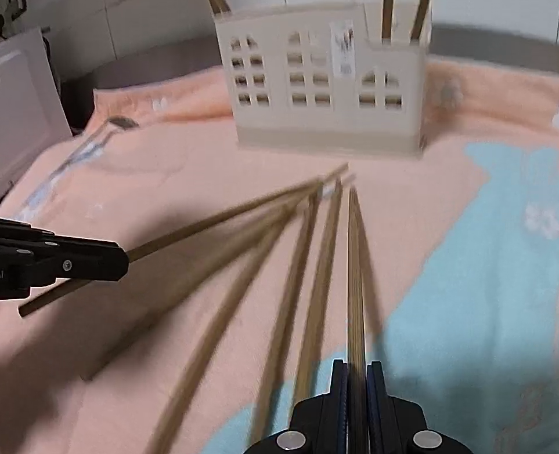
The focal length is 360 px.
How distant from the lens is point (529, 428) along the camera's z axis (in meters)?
0.10

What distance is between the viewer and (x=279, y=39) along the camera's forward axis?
0.926ft

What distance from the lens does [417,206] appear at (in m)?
0.25

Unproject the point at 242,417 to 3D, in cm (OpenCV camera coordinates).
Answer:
(-1.9, 8.4, 14.4)

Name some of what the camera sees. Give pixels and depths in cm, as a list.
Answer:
- pale blue motif [527, 294]: 16.3 cm

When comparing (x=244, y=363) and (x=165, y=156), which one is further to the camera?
(x=165, y=156)

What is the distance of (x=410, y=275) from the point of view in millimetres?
193

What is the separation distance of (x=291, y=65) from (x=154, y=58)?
1.020ft

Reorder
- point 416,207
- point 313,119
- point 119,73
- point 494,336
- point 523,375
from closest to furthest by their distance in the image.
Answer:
1. point 523,375
2. point 494,336
3. point 416,207
4. point 313,119
5. point 119,73

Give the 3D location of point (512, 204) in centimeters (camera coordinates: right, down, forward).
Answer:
(17.5, -2.3, 23.3)

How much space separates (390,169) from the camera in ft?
0.96

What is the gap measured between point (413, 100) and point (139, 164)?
11.77 inches

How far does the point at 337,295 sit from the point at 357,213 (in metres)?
0.07

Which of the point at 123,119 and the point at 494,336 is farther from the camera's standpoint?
the point at 123,119

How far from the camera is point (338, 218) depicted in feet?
0.81

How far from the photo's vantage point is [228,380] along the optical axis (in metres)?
0.16

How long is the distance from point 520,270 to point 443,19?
318 millimetres

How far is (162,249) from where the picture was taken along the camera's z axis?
0.26 m
